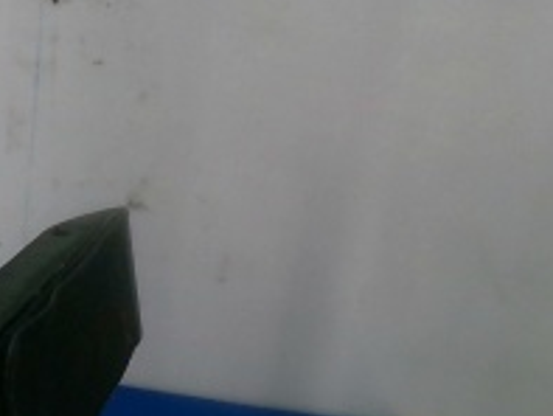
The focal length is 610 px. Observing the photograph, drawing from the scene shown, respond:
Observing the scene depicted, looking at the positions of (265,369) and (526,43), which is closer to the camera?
(526,43)

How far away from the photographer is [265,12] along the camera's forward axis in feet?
0.683

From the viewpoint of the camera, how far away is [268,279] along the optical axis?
0.233 metres

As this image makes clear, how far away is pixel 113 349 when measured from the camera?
91 mm

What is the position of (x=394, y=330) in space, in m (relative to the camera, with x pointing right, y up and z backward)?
(0.046, -0.047, -0.234)

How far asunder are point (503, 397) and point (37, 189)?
0.646ft

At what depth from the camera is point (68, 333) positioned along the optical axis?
0.255 feet

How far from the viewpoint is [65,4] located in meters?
0.213

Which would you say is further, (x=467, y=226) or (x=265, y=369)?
(x=265, y=369)

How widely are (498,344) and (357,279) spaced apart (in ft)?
0.201

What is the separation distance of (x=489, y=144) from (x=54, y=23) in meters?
0.158

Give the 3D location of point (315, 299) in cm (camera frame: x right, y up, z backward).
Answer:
(1.6, -3.5, -23.3)

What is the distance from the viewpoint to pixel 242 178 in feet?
0.733

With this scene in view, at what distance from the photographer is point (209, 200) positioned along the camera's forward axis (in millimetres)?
227

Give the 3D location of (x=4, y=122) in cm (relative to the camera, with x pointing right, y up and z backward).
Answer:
(-9.7, 3.1, -22.6)

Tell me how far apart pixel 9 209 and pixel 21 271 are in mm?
169

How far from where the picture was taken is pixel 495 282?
0.741ft

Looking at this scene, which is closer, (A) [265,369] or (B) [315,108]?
(B) [315,108]

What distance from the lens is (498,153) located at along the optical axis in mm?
213

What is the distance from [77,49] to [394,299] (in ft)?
0.480

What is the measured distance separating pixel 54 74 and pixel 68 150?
0.027 meters
